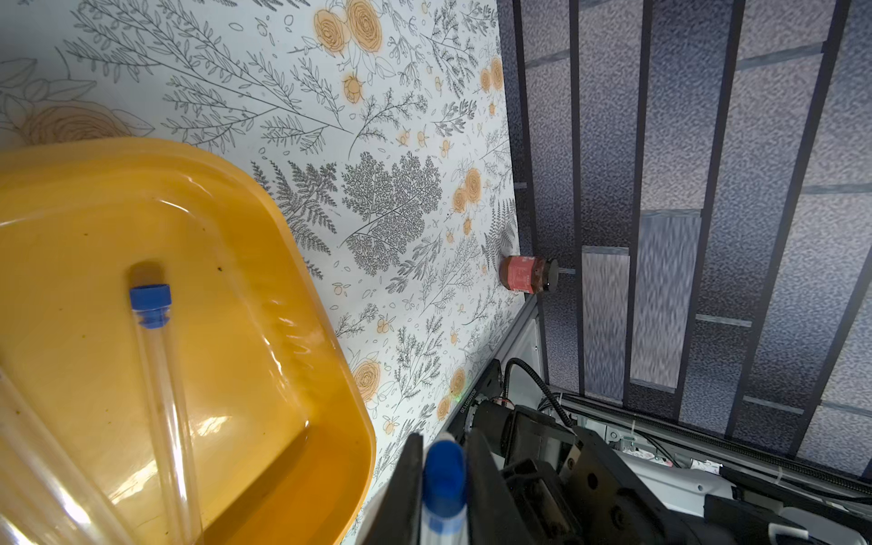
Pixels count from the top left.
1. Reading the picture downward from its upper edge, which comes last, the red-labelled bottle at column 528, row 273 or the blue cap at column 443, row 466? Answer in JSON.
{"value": "the blue cap"}
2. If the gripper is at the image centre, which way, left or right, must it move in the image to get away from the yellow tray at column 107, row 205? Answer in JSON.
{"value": "right"}
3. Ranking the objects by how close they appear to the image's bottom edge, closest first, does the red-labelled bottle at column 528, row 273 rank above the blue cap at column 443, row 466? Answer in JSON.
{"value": "no"}
